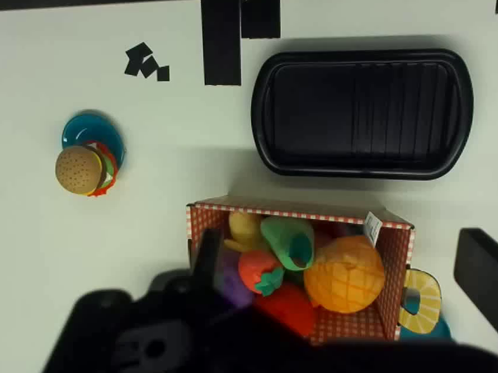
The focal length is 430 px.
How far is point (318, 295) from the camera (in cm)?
50.1
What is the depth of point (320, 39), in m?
0.530
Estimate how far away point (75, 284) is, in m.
0.737
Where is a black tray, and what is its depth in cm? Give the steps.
Location: (362, 112)
Endpoints: (251, 114), (471, 114)
Size in the image = 471 - 251 = 220 px
True size: about 25.9 cm
Depth = focal length * true size / size in the image = 430 * 25.9 / 220 = 50.6 cm
